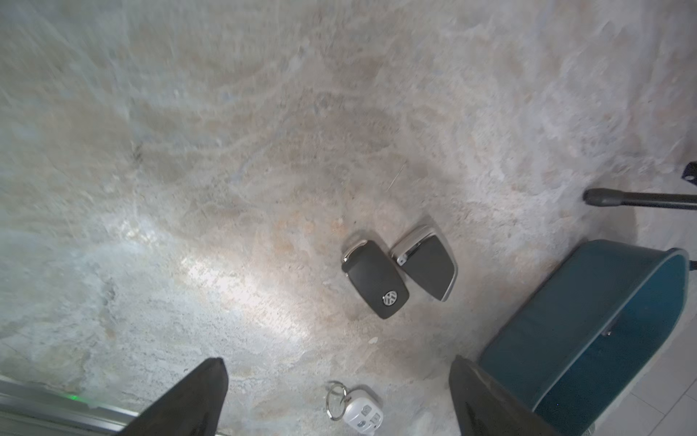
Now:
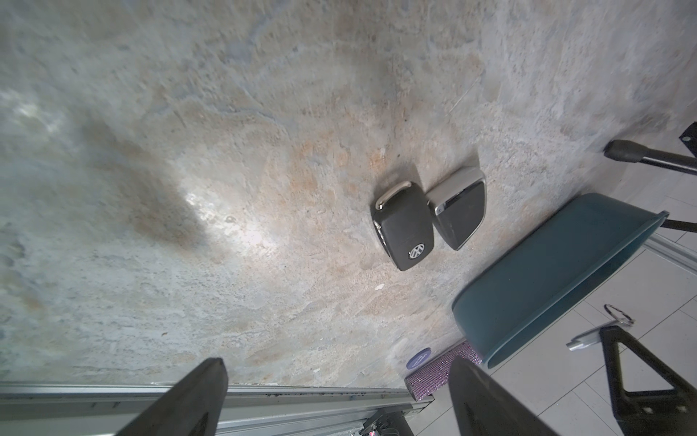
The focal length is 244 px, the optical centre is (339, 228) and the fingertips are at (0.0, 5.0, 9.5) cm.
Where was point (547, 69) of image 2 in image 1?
[466, 149]
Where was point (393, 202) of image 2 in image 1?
[354, 256]
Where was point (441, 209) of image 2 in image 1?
[403, 260]
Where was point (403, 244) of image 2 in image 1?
[373, 291]
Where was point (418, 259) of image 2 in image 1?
[395, 307]
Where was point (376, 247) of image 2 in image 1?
[358, 298]
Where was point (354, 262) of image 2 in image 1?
[339, 312]
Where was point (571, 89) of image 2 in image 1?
[502, 159]
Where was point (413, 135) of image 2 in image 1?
[362, 207]
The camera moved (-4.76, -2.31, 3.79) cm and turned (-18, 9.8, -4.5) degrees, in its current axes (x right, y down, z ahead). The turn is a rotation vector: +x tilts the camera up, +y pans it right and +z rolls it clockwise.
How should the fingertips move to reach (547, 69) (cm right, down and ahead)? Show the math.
In image 1: (466, 149)
Lens distortion: small
Without the rotation = (466, 149) rotated by (18, -9.8, 4.5) degrees = (441, 72)
Parallax in x = 441 − 547 = -106 px
Pixels from centre = 441 − 339 = 102 px
Depth = (focal length × move right − pixels from centre × move ahead) ÷ parallax = (244 × (-4.76) − 102 × 3.79) ÷ (-106) = (-1161.44 − 386.58) ÷ (-106) = -1548.02 ÷ (-106) = 14.6 cm
Right of the camera ≈ 12.5 cm
Down from the camera ≈ -9.0 cm
From the fingertips = (right, down, depth) − fingertips = (12.5, -9.0, 14.6) − (0.0, 5.0, 9.5) = (12.5, -14.0, 5.1) cm
Between the fingers? no
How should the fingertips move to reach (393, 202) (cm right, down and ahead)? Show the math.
In image 1: (354, 256)
Lens distortion: small
Without the rotation = (354, 256) rotated by (18, -9.8, 4.5) degrees = (313, 178)
Parallax in x = 313 − 393 = -80 px
Pixels from centre = 313 − 339 = -26 px
Depth = (focal length × move right − pixels from centre × move ahead) ÷ parallax = (244 × (-4.76) − (-26) × 3.79) ÷ (-80) = (-1161.44 − (-98.54)) ÷ (-80) = -1062.9 ÷ (-80) = 13.3 cm
Right of the camera = (x − centre x) × depth ÷ focal length = (393 − 339) × 13.3 ÷ 244 = 2.9 cm
Down from the camera = (y − centre y) × depth ÷ focal length = (202 − 228) × 13.3 ÷ 244 = -1.4 cm
From the fingertips = (right, down, depth) − fingertips = (2.9, -1.4, 13.3) − (0.0, 5.0, 9.5) = (2.9, -6.4, 3.8) cm
Between the fingers? no
